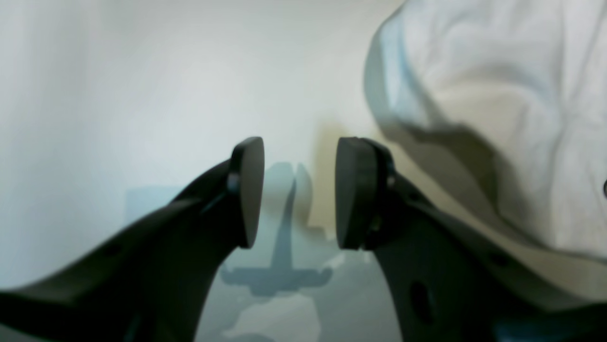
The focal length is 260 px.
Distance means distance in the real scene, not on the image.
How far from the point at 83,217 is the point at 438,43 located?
0.271 meters

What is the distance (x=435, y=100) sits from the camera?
0.175m

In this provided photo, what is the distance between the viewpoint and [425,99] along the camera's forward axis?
0.175 m

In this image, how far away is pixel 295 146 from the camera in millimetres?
177

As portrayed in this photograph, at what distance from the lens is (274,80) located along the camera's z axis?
17.0cm

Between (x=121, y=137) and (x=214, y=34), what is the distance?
93 millimetres

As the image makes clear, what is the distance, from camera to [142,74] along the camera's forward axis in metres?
0.168

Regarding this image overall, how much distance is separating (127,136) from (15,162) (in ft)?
0.266

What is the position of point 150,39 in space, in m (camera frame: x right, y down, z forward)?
(-0.102, -0.086, 0.165)

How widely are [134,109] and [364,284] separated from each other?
0.202 metres

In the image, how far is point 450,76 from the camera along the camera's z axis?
17.4 cm

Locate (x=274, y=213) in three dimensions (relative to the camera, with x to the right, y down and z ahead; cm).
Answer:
(-2.4, 2.8, 18.3)

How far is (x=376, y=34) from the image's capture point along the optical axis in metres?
0.167

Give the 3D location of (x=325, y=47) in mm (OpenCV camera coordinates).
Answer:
(11, -82, 168)

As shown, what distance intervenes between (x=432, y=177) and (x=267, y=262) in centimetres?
13.3

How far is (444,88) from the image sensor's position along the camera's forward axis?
0.175m

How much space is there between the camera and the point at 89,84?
16.7 cm
